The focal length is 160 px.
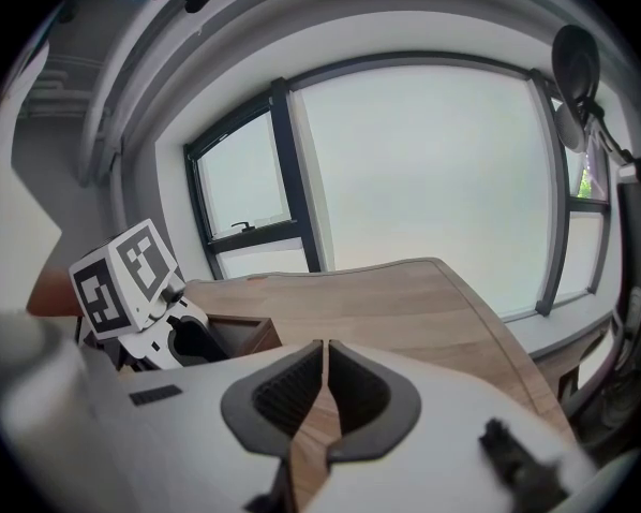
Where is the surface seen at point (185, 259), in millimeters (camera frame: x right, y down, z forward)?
(-1011, 14, 1020)

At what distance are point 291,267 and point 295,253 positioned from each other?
11.0 centimetres

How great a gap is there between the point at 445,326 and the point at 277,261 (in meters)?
1.01

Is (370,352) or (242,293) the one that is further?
(242,293)

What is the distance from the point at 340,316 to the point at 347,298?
6.4 cm

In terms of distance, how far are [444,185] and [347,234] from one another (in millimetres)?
594

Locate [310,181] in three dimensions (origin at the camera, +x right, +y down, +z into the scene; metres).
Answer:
(-0.059, -0.420, 0.867)

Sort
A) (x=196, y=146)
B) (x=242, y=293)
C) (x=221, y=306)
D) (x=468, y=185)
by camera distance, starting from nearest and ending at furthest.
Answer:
(x=221, y=306) < (x=242, y=293) < (x=468, y=185) < (x=196, y=146)

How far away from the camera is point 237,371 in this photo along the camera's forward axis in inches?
2.45

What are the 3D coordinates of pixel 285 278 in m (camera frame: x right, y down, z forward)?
(-0.130, 0.082, 0.592)

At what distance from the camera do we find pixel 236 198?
1.06m

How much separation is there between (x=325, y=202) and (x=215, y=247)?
96.0 cm

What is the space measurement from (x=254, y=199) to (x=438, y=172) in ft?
3.65

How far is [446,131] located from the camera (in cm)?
58.5

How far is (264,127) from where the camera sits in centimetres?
83.6

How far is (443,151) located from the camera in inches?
24.71

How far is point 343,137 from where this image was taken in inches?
29.95

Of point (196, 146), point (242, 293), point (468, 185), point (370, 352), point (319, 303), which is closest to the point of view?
point (370, 352)

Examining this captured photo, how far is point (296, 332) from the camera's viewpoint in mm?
282

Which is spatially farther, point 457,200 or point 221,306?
point 457,200

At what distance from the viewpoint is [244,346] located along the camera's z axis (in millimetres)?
132

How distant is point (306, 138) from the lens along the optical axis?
0.81 metres
